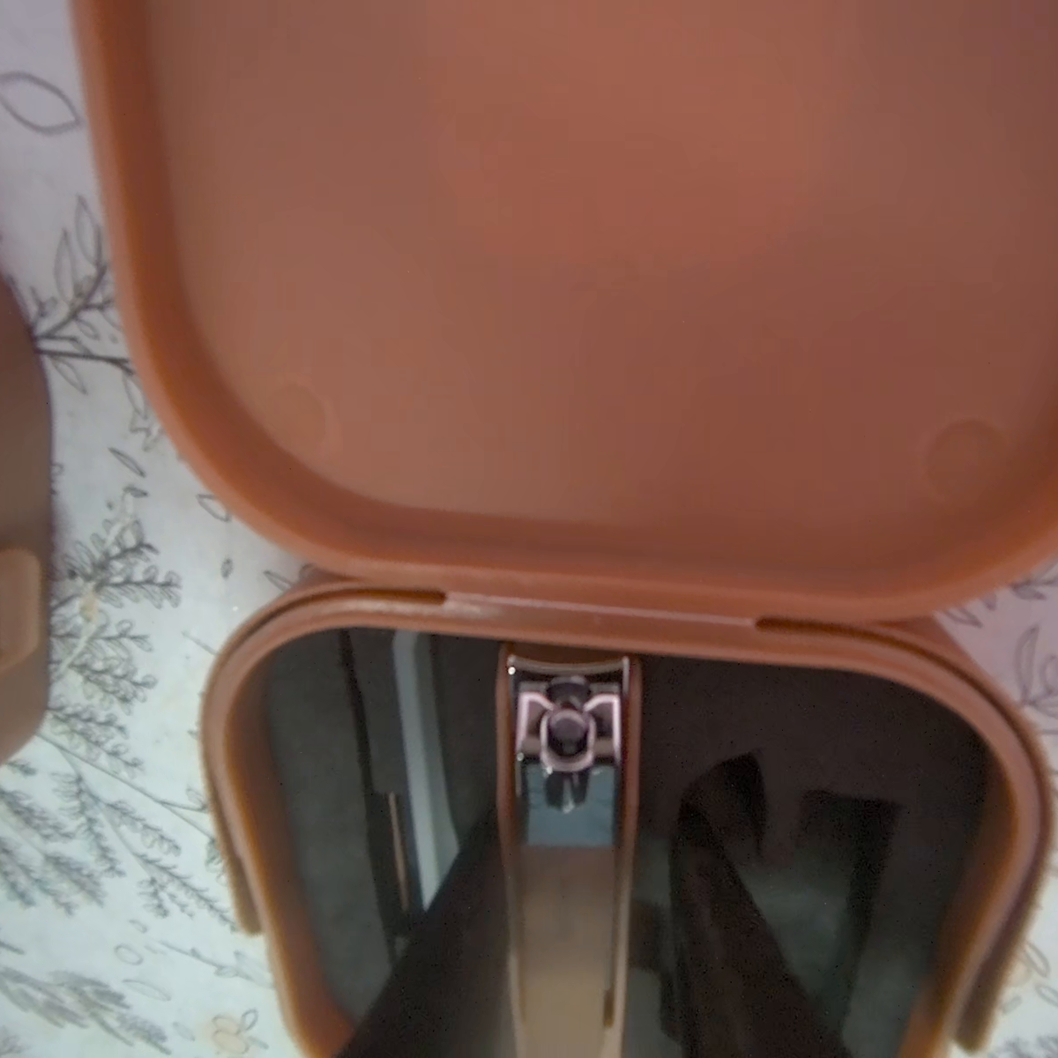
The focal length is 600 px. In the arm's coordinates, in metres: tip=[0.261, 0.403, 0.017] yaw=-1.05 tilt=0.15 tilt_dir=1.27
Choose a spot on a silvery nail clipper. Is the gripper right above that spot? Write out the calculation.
Silvery nail clipper: pixel (569, 722)
Going straight down, the gripper lands at: (590, 861)
Offset right in the image ~ -0.002 m
Offset up in the image ~ 0.030 m
Image right, in the arm's axes = (cos(yaw), sin(yaw)) = (cos(-1.05), sin(-1.05)) = (0.498, -0.867)
Image up, in the arm's axes = (-sin(yaw), cos(yaw)) = (0.867, 0.498)
Move = offset right * image right + offset up * image up = -0.002 * (0.498, -0.867) + 0.030 * (0.867, 0.498) = (0.025, 0.017) m
Goal = tip + move = (0.261, 0.403) + (0.025, 0.017) = (0.286, 0.420) m
Length of the move = sqrt(0.025**2 + 0.017**2) = 0.030 m
Lined up (within 0.02 m)? 0.030 >= 0.02, so no
